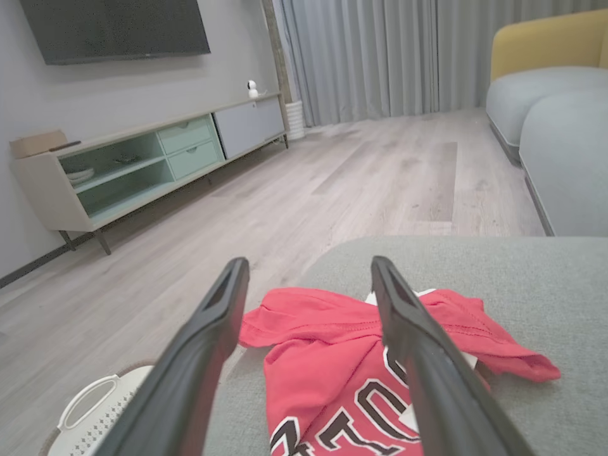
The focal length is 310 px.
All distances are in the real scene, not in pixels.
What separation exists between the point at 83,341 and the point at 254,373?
0.948 meters

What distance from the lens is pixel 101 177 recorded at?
4.923 feet

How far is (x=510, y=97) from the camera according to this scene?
5.243 ft

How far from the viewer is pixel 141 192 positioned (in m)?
1.727

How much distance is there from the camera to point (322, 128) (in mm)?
3577

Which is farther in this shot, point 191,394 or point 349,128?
point 349,128

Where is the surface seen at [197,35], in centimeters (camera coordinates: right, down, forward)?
(-75.4, -137.0, 224.0)

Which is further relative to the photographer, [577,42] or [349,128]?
[349,128]

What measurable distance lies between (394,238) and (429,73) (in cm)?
334.9

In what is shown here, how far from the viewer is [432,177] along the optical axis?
1.590 meters

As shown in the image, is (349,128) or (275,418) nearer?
(275,418)

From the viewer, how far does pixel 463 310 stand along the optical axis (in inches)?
8.40

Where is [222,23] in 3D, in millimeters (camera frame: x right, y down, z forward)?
(-661, -1665, 2564)

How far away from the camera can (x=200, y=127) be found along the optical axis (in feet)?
6.428

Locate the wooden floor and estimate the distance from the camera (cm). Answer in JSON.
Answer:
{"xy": [346, 184], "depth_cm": 175.1}

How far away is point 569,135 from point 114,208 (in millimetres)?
1812

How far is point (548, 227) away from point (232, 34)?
277.5 centimetres

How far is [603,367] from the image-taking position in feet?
0.608
